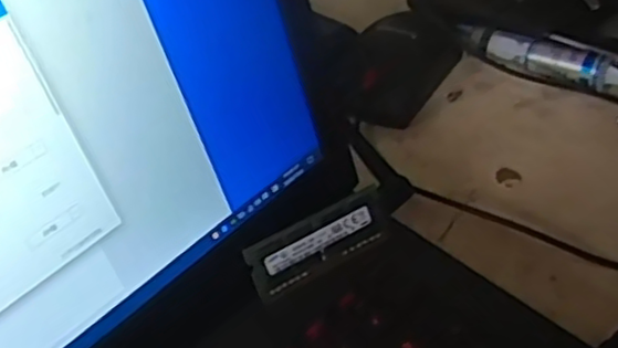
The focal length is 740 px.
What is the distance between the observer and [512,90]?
0.450 m

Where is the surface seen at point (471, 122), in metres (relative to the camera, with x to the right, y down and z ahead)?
(0.096, -0.031, 0.433)

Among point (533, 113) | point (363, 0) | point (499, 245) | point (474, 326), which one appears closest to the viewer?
point (474, 326)

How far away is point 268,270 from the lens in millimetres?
318

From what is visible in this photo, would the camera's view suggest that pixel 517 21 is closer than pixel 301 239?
No

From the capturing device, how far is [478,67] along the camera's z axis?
1.499 feet

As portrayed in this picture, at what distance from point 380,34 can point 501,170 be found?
11.7 centimetres

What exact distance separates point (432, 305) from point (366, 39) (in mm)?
203

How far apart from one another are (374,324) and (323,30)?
0.235m

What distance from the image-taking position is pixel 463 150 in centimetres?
41.7

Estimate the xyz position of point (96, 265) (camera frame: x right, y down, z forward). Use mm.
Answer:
(-77, 33, 270)

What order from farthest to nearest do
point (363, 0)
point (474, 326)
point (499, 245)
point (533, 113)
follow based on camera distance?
point (363, 0), point (533, 113), point (499, 245), point (474, 326)

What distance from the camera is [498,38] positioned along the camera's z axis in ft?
1.488

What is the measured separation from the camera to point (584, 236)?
363mm

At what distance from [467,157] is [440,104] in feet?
0.175

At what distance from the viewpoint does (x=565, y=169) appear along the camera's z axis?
1.290ft

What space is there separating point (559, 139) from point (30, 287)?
0.940 ft

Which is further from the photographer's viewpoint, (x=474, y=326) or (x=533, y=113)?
(x=533, y=113)

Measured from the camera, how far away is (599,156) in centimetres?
40.5

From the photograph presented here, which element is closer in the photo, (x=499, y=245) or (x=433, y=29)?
(x=499, y=245)

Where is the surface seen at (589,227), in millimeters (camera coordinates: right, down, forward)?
(141, 27, 367)

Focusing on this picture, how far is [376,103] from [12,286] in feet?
0.836

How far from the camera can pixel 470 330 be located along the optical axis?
304 mm
